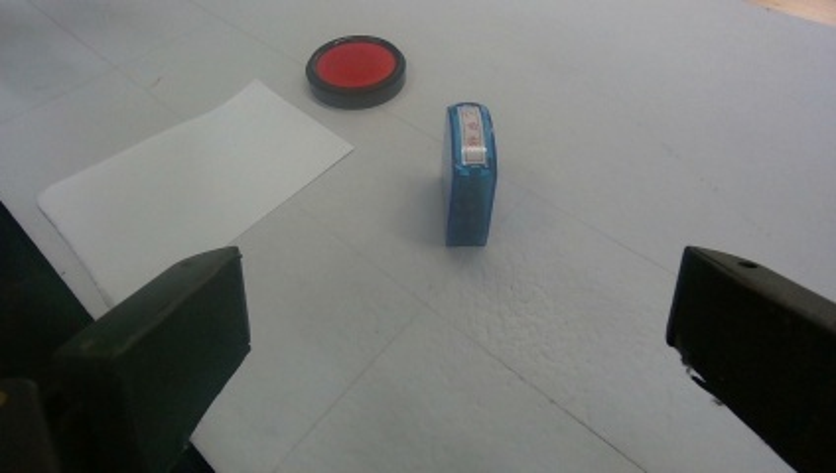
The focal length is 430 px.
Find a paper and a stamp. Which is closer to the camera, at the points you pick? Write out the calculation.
Paper: at (198, 186), depth ≈ 25.0 cm
Stamp: at (470, 172), depth ≈ 18.2 cm
Depths: 18.2 < 25.0
Closer: stamp
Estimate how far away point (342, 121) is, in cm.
28.0
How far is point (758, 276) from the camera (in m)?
0.075
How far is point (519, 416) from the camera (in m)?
0.175
